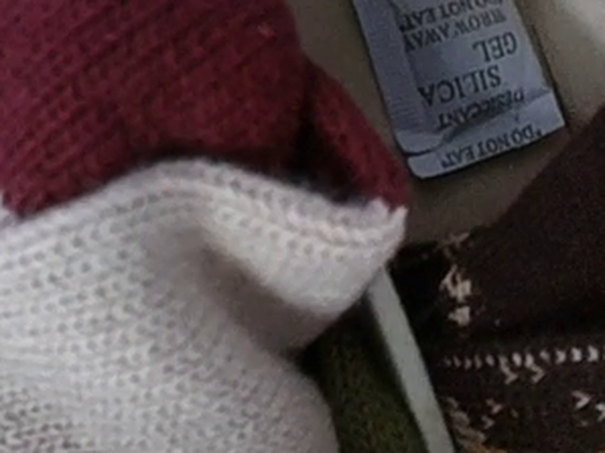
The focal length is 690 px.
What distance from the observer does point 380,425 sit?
68 millimetres

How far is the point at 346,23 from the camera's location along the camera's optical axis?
0.351 ft

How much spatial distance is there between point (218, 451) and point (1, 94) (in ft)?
0.111

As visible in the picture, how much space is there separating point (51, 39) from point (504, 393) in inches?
1.98

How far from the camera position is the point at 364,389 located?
2.67 inches

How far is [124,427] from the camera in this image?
5.2 cm

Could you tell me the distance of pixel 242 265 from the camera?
5.5 centimetres

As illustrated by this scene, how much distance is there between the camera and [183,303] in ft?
0.171

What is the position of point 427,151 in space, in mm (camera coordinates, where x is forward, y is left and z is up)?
(109, -20, 12)

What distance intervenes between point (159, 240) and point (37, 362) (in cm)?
1.3

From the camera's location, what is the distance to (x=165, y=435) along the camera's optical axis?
0.176 ft

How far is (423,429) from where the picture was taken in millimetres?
68

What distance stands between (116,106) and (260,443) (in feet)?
0.101

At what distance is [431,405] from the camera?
67mm

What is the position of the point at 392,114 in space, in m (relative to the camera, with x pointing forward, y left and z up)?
(0.108, -0.014, 0.017)

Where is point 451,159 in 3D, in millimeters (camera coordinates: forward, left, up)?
(110, -24, 10)
